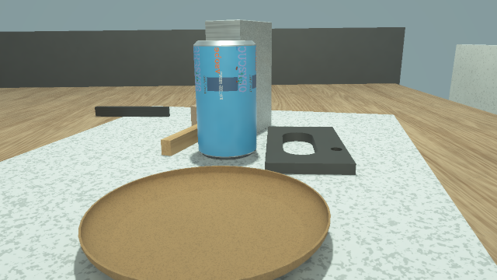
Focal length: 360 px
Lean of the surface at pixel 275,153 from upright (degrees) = 90
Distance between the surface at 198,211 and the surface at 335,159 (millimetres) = 149
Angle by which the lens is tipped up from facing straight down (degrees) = 74
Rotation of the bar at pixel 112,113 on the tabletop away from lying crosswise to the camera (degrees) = 5
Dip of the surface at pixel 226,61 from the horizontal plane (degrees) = 90
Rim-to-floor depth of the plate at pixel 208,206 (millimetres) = 15
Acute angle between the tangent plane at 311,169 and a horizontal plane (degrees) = 90
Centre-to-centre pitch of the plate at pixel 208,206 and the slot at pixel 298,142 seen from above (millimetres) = 190
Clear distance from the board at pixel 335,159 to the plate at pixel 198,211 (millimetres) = 35
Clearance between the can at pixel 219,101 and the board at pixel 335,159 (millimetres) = 11
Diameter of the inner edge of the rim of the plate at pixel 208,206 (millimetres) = 155
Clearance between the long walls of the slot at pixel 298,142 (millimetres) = 36
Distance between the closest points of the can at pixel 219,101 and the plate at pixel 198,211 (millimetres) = 64
